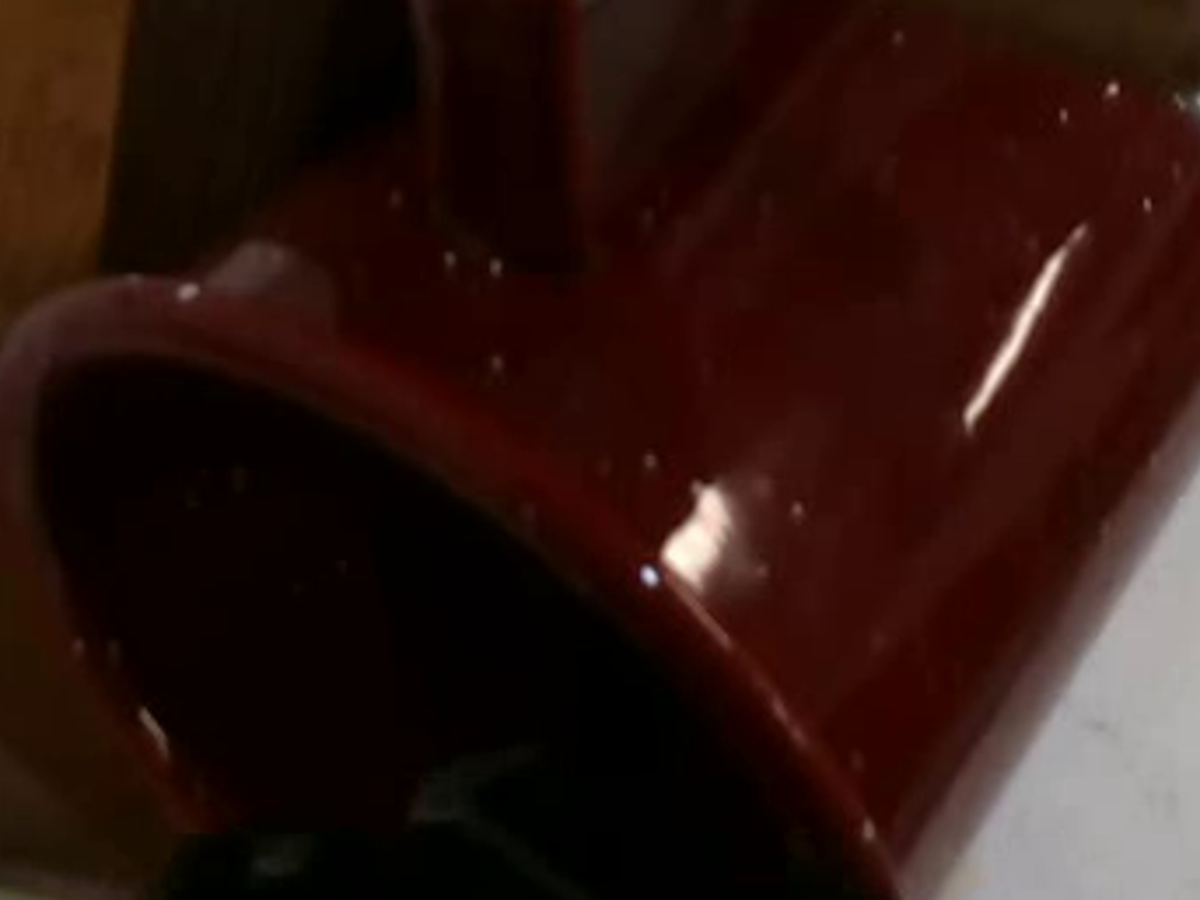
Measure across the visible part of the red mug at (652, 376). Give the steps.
True size ≈ 7.3 cm
Edge pixels: (375, 137), (1038, 709)
Size in the image = sqrt((1038 - 375)^2 + (709 - 137)^2) = 876 px
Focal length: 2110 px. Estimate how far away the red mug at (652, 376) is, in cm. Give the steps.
Depth = focal length * true size / size in the image = 2110 * 7.3 / 876 = 17.6 cm
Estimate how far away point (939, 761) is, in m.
0.16
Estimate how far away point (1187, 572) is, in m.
0.32
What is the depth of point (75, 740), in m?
0.25
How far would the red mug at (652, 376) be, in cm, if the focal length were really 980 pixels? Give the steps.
Depth = focal length * true size / size in the image = 980 * 7.3 / 876 = 8.2 cm
